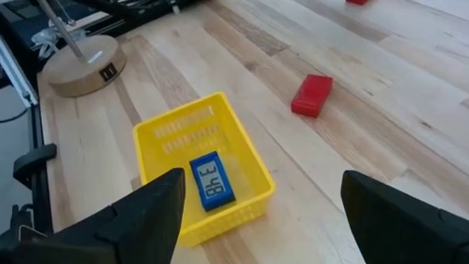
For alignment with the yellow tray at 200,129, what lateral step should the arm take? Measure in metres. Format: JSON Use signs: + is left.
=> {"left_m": 0.055}
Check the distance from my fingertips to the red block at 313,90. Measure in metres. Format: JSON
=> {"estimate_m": 0.304}
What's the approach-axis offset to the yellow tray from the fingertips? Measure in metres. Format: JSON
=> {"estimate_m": 0.254}
